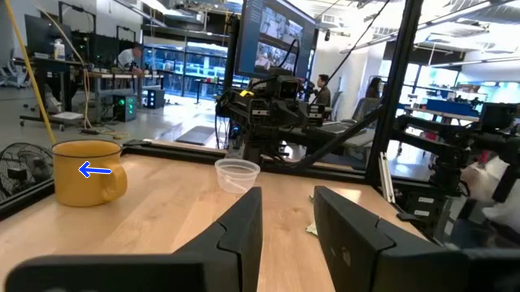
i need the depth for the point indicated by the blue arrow About 0.431 m
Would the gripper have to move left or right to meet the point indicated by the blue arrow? Left
